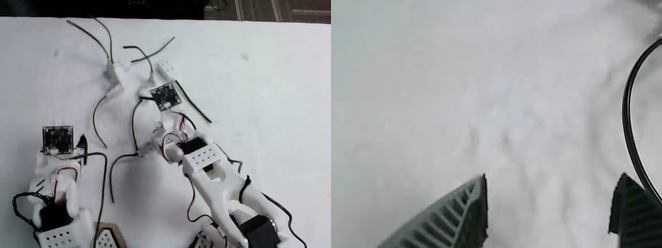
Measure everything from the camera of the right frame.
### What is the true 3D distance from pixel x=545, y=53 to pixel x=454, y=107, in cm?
7.3 cm.

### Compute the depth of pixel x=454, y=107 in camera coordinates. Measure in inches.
10.4 in.

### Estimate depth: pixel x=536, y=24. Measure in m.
0.286 m.

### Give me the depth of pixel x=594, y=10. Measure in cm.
27.9 cm.

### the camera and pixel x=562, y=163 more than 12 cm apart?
Yes.

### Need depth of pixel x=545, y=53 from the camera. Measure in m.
0.268 m.

